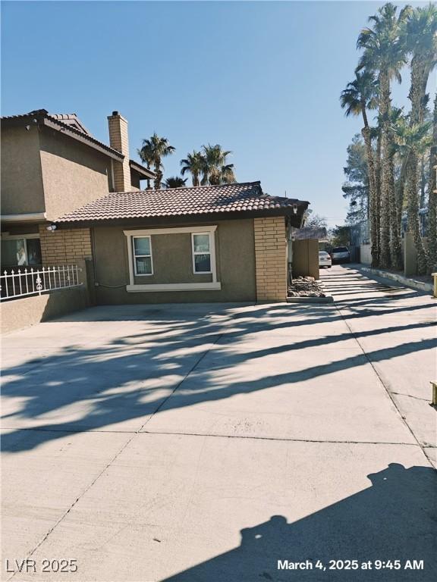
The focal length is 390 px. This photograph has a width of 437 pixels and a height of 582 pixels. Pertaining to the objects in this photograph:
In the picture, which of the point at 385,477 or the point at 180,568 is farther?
the point at 385,477

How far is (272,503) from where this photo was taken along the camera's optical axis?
2.54 metres

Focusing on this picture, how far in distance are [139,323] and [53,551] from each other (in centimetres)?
714

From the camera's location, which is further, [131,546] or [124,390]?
[124,390]

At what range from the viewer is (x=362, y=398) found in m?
4.17

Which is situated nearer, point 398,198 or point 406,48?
point 406,48

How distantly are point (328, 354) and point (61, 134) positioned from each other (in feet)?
36.2

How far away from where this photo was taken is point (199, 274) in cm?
1201

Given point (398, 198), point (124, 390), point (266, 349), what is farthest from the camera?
point (398, 198)

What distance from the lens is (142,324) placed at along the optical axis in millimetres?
9055

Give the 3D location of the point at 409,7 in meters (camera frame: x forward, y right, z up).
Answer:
(20.30, 9.82, 14.62)

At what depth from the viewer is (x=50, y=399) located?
4547mm

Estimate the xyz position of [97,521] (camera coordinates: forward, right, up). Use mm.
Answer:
(2439, -748, -1428)

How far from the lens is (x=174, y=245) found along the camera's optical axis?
12.1m

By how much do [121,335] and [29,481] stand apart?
5127 millimetres

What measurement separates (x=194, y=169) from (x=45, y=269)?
2397cm

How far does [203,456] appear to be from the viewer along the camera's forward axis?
3160mm

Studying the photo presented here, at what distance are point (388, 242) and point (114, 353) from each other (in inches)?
825

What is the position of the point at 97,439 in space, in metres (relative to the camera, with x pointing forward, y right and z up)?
(3.52, -1.08, -1.32)

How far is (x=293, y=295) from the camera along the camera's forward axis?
12008mm

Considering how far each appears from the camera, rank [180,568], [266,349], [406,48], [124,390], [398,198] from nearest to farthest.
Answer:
[180,568], [124,390], [266,349], [406,48], [398,198]

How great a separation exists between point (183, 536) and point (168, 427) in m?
1.45

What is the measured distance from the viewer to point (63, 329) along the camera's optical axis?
29.5ft
